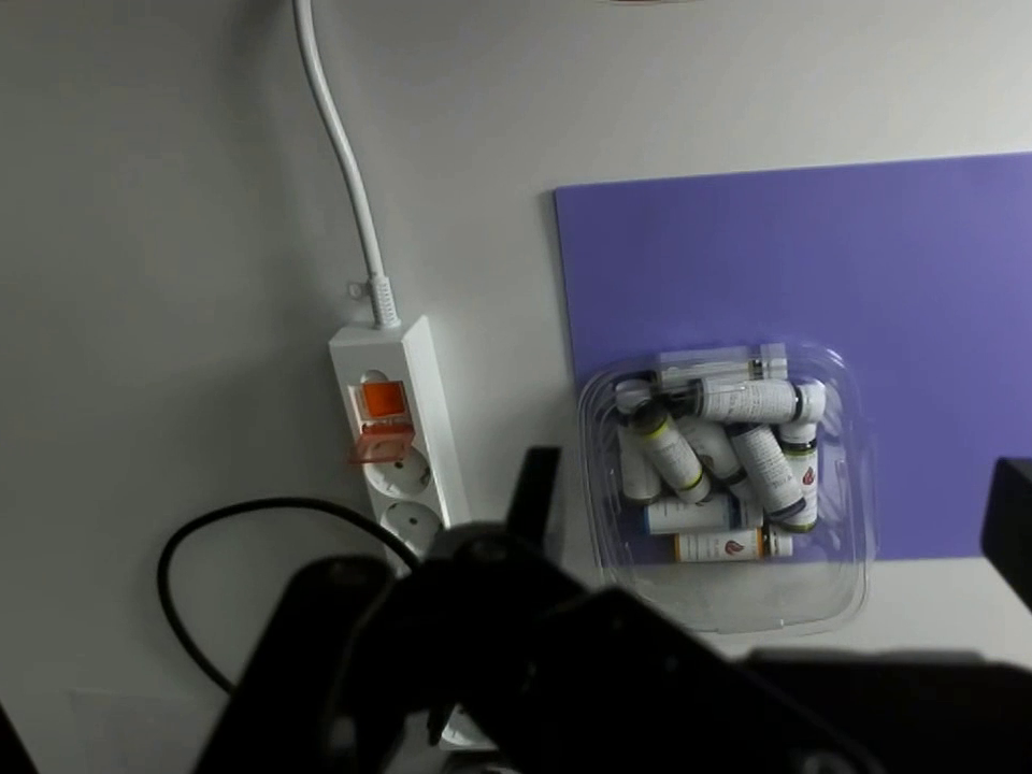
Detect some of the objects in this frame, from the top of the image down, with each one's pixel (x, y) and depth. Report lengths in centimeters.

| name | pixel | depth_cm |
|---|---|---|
| small white labeled vial | [767, 401] | 43.8 |
| small white labeled vial | [657, 435] | 44.6 |
| small white labeled vial | [710, 441] | 46.9 |
| small white labeled vial | [798, 442] | 46.8 |
| small white labeled vial | [773, 481] | 46.1 |
| small white labeled vial | [641, 484] | 48.4 |
| white power strip | [423, 493] | 48.0 |
| small white labeled vial | [667, 515] | 49.3 |
| small white labeled vial | [749, 544] | 50.0 |
| clear plastic container | [728, 569] | 53.9 |

